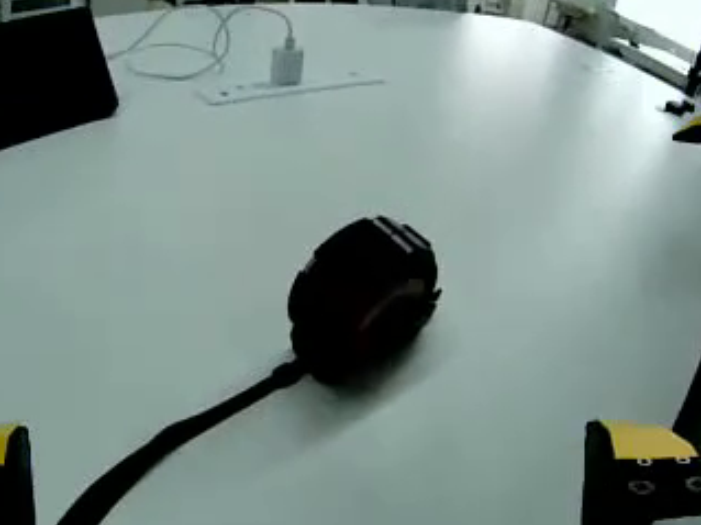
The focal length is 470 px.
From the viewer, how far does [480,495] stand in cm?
22.5

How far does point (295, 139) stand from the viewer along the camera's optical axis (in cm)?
49.1

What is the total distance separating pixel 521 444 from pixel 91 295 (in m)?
0.29

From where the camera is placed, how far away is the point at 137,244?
325 mm

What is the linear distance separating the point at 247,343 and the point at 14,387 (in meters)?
0.15

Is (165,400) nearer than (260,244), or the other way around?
(165,400)

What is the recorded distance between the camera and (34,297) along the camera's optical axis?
0.26 metres

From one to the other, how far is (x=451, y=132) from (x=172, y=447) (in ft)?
1.63

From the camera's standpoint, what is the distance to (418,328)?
0.29 m

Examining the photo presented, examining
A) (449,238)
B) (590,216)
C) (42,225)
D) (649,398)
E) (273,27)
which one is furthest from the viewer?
(273,27)

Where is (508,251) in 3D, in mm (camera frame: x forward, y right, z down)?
(395, 138, -7)

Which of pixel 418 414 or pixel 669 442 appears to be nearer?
pixel 669 442

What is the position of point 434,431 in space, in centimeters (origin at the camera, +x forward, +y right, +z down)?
(25.3, 4.8, 9.7)

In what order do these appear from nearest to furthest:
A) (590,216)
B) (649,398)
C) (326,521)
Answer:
(326,521) < (649,398) < (590,216)

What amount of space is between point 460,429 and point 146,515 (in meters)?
0.17

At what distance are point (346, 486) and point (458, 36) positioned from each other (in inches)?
47.01

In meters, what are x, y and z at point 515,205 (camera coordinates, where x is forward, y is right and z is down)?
(0.460, 0.170, -0.055)

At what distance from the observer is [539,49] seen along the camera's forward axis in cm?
125.8

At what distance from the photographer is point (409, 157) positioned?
1.644 ft

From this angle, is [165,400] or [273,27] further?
[273,27]

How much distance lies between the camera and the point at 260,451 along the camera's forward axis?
0.23 metres

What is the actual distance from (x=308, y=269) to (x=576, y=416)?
7.82 inches

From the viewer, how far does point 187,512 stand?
19.3 cm
